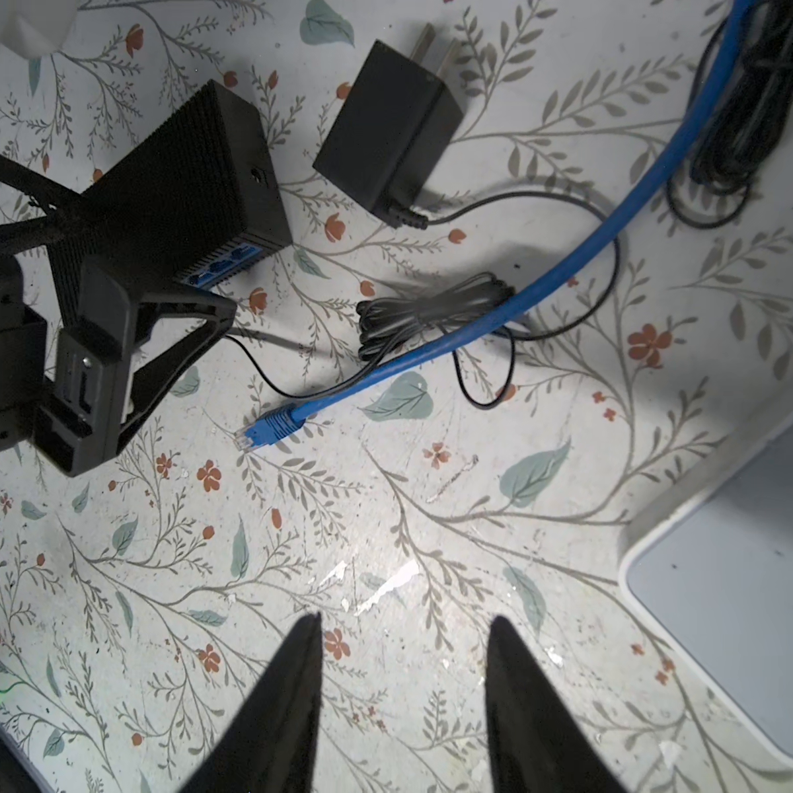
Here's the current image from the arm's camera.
Operator: Measured horizontally, which side edge of the photo is a shorter distance from the loose plug located at (x=265, y=428): left or right?
A. right
B. left
Robot: B. left
Operator: Splitting the photo into two halves along a vertical line through the gripper, is the switch located at (x=184, y=179) found in the left or right part?
A. right
B. left
Robot: B. left
Operator: Which way, left or right, is the correct direction to pan the camera to centre the switch located at (x=184, y=179)?
A. right
B. left
Robot: B. left
Operator: Would a gripper entering from the left border of the photo reach the loose plug located at (x=265, y=428) sooner than one entering from the right border?
A. no
B. yes
Robot: B. yes
